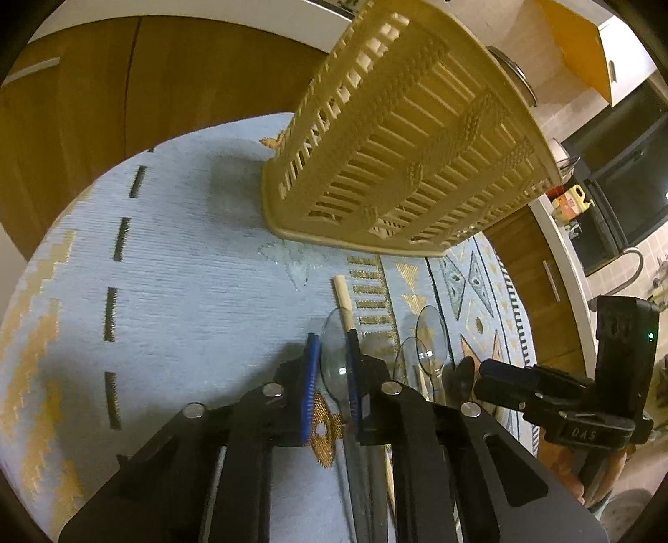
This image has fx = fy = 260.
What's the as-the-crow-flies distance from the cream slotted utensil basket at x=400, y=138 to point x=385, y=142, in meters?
~0.007 meters
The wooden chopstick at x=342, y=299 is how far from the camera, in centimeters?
The depth is 15.7 centimeters.
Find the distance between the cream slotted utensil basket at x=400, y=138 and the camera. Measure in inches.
3.7 inches.
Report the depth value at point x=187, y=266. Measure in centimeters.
It's 11.7 centimeters away.
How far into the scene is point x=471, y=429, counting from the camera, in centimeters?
Roughly 5.7 centimeters from the viewpoint.
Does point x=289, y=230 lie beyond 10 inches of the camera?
no
